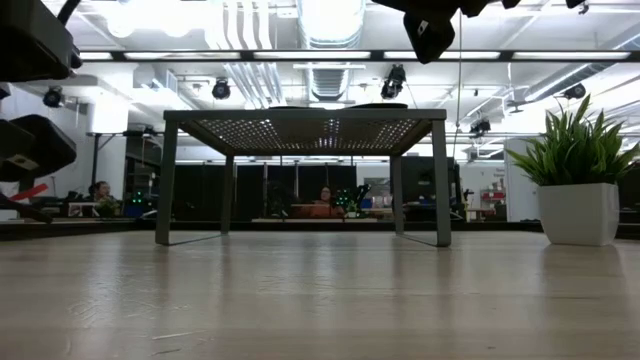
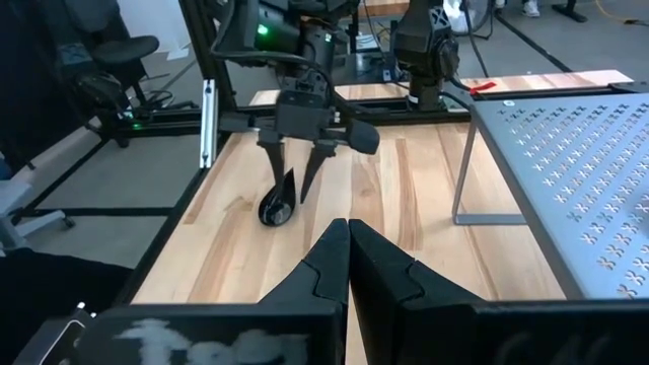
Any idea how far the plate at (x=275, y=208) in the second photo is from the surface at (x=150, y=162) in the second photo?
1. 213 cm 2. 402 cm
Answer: 1. 213 cm
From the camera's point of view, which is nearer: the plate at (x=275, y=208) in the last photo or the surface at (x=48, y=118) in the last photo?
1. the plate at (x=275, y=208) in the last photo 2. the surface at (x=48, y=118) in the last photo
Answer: 1. the plate at (x=275, y=208) in the last photo
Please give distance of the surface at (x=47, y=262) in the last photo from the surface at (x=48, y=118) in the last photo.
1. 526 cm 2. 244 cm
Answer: 2. 244 cm
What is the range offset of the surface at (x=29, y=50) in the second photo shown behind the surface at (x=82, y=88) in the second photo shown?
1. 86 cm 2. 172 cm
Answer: 2. 172 cm
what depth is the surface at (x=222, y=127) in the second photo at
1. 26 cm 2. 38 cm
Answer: 2. 38 cm
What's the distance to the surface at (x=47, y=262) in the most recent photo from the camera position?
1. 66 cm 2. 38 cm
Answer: 1. 66 cm
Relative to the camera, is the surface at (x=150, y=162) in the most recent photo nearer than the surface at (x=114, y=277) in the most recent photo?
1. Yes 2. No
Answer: 2. No
